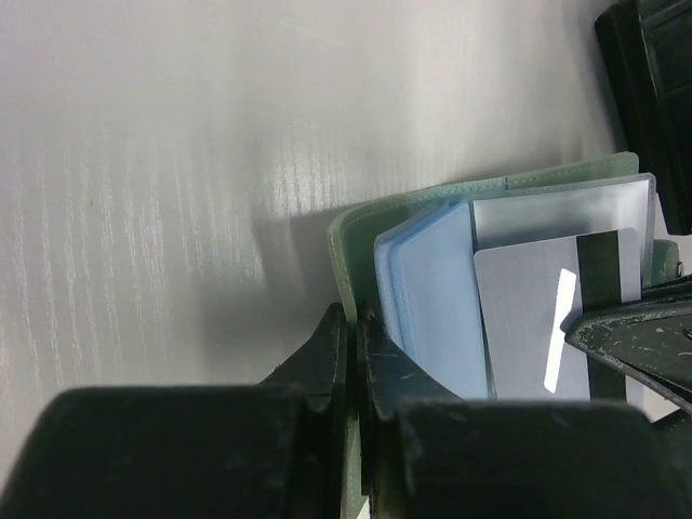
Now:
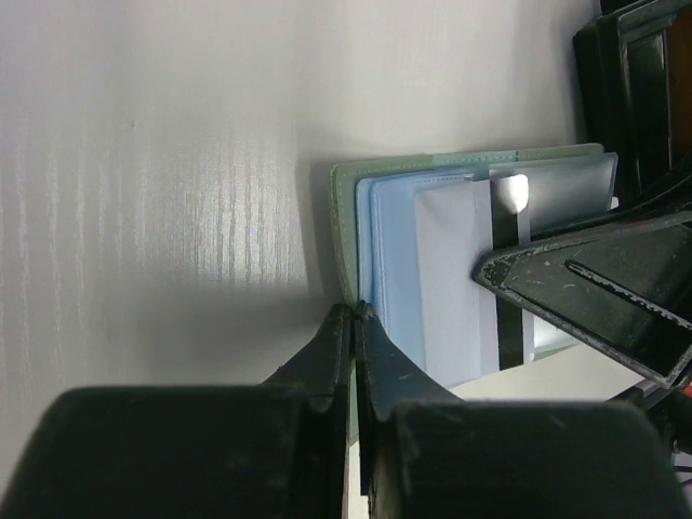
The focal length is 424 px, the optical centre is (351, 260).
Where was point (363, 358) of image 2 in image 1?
on the gripper
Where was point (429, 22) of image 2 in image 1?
[409, 42]
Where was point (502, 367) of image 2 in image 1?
hidden
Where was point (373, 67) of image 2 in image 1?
[347, 100]
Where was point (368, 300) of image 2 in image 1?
moved
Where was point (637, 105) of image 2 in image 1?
[670, 95]
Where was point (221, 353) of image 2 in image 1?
hidden
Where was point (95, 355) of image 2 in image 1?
hidden
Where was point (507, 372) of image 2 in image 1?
hidden
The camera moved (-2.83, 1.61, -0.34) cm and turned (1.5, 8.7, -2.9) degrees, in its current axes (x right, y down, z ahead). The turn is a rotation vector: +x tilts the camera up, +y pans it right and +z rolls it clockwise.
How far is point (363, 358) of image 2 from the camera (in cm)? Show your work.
Same point in image 1: it moves with the camera, so can't triangulate
Depth ≈ 9.4 cm
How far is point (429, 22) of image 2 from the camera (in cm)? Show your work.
Same point in image 1: (409, 42)
Lens distortion: small
With the camera's turn undone = (409, 42) rotated by (-1.5, -8.7, 2.9) degrees = (354, 60)
Shift in x = 354 - 429 = -75 px
Pixels from centre = 354 - 351 = 3 px
Depth = (focal length * move right - pixels from centre * move ahead) / shift = (424 * (-2.83) - 3 * (-0.34)) / (-75) = (-1199.92 - (-1.02)) / (-75) = -1198.9 / (-75) = 16.0 cm
